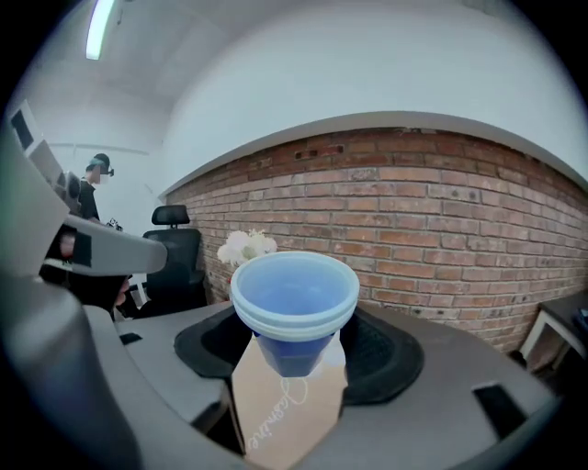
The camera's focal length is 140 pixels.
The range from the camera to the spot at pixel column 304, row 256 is 4in.
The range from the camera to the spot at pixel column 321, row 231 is 23in.
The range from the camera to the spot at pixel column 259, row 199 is 29in.
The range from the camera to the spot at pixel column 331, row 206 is 22in.
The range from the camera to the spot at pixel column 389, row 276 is 18in.
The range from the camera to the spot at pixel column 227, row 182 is 34in.
